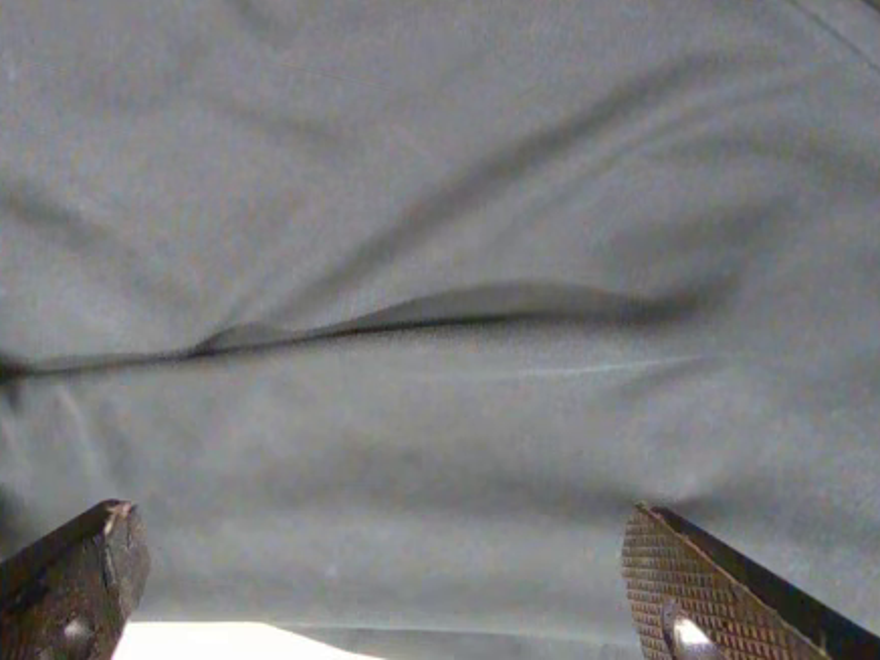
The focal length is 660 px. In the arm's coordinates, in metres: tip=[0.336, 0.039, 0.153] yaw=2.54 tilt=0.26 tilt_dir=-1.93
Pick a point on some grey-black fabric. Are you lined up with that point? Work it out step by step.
Grey-black fabric: pixel (400, 247)
Going straight down, the gripper lands at: (412, 311)
Gap right in the image ≈ -0.005 m
Gap up in the image ≈ 0.025 m
Image right, in the arm's axes = (cos(yaw), sin(yaw)) = (cos(2.54), sin(2.54)) = (-0.824, 0.566)
Image up, in the arm's axes = (-sin(yaw), cos(yaw)) = (-0.566, -0.824)
Move = gap right × image right + gap up × image up = -0.005 × (-0.824, 0.566) + 0.025 × (-0.566, -0.824) = (-0.010, -0.023) m
Goal = tip + move = (0.336, 0.039) + (-0.010, -0.023) = (0.326, 0.016) m
Length of the move = √((-0.010)² + (-0.023)²) = 0.025 m
Lined up (within 0.02 m)? 0.025 ≥ 0.02, so no
